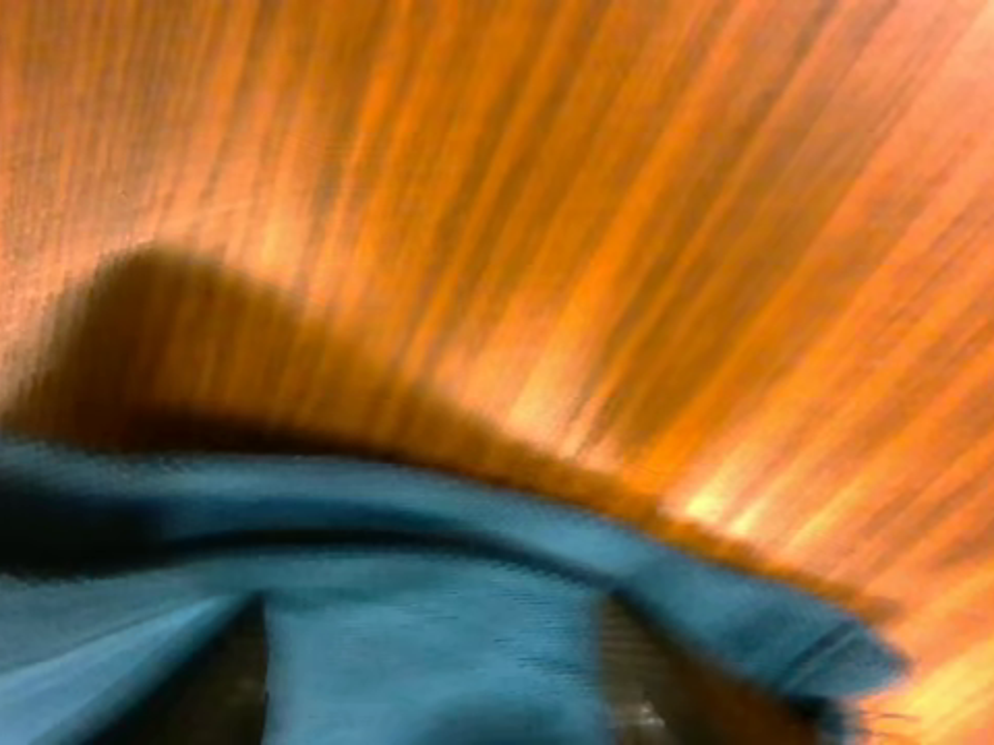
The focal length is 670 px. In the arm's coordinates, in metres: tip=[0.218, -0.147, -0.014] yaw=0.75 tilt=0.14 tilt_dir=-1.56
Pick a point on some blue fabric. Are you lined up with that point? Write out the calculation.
Blue fabric: pixel (431, 628)
Where the gripper would land: (449, 616)
Error right in the picture ≈ -0.003 m
Error up in the picture ≈ -0.003 m
Picture right, in the arm's axes = (cos(yaw), sin(yaw)) = (cos(0.75), sin(0.75)) = (0.732, 0.682)
Picture up, in the arm's axes = (-sin(yaw), cos(yaw)) = (-0.682, 0.732)
Move = error right × picture right + error up × picture up = -0.003 × (0.732, 0.682) + (-0.003) × (-0.682, 0.732) = (0.000, -0.004) m
Goal = tip + move = (0.218, -0.147) + (0.000, -0.004) = (0.218, -0.151) m
Distance to move = √(0.000² + (-0.004)²) = 0.004 m
Lined up (within 0.02 m)? 0.004 < 0.02, so yes
